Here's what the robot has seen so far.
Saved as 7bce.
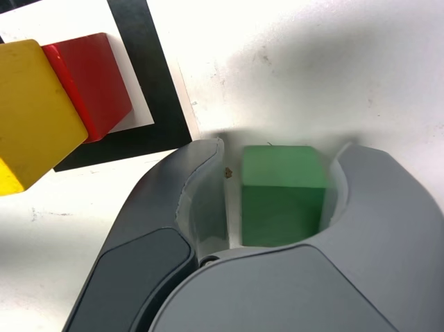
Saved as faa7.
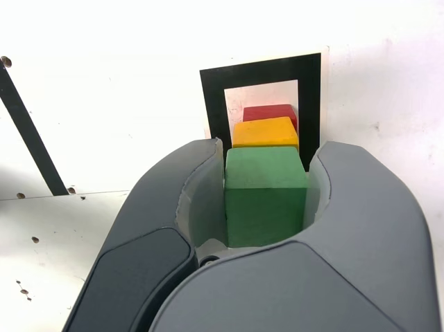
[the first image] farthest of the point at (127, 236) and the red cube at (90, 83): The red cube at (90, 83)
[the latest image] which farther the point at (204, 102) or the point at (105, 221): The point at (105, 221)
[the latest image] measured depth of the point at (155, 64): 8.9 inches
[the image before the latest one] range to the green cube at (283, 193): 4.6 inches
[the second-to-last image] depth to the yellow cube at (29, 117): 3.4 inches
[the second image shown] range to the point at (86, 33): 8.6 inches
